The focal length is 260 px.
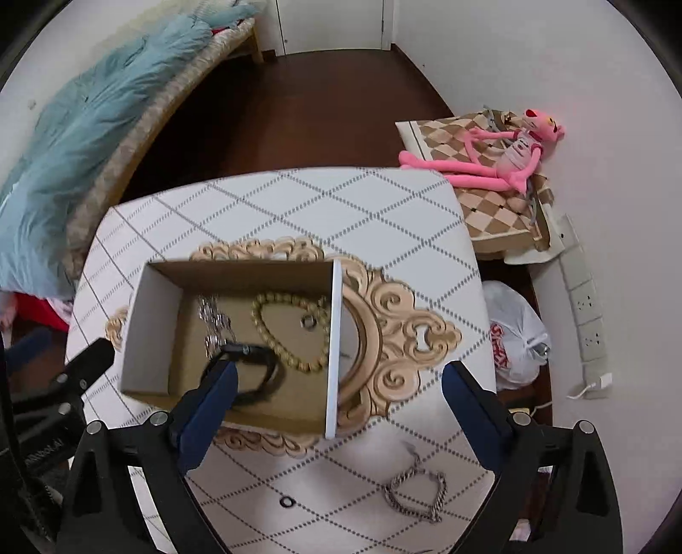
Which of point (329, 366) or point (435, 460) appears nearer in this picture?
point (329, 366)

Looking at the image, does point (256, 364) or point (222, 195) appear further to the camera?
point (222, 195)

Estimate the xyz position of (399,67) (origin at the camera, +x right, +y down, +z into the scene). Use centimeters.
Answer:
(42.1, -155.3, 131.0)

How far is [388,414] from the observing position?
20.7cm

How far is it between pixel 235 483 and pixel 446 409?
20.9cm

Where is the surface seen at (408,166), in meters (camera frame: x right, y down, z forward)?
(0.169, -0.300, 0.574)

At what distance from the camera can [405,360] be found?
22.4 centimetres

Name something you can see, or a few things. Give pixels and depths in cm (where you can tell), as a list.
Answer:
- black bangle (255,375)
- silver chain bracelet (420,489)
- small black ring (287,502)
- open cardboard box (333,341): 16.1 cm
- plastic bag (516,341): 47.5 cm
- pink plush toy (524,153): 46.2 cm

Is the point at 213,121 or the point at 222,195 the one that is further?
the point at 213,121

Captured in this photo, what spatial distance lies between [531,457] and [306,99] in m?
1.539

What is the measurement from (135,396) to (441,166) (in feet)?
2.390

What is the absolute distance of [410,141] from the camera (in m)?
0.643

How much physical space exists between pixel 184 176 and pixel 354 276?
1.097 metres

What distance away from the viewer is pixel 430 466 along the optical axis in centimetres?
18.6

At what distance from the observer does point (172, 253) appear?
10.79 inches

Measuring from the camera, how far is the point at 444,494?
0.174 meters

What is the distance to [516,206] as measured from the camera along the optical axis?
558 millimetres

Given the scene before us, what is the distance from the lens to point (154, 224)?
0.293m
